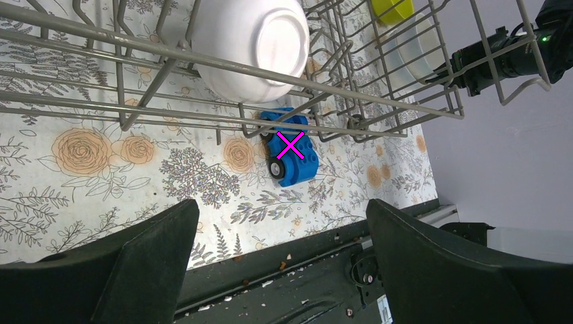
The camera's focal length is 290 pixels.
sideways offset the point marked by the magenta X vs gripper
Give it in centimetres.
0.5 to the right
